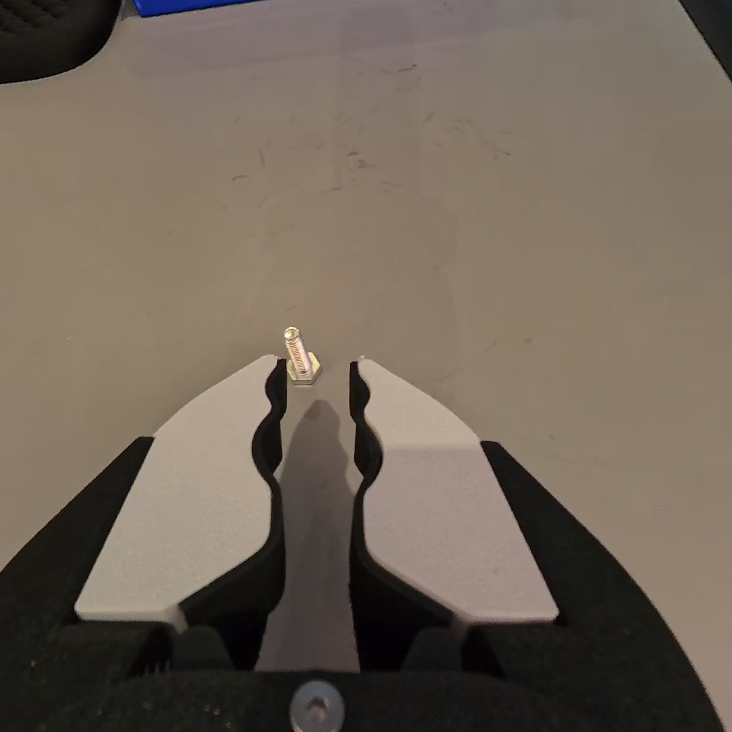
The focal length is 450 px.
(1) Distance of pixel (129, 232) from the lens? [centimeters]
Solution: The depth is 23.9 centimeters.
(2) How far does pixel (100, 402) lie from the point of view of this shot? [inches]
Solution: It's roughly 7.5 inches from the lens.
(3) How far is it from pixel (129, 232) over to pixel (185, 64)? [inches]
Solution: I get 5.9 inches.
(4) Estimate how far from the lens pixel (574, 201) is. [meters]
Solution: Estimated at 0.246 meters.
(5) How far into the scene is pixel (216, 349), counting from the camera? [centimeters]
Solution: Looks like 20.4 centimeters.
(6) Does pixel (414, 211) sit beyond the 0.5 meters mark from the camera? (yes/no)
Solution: no
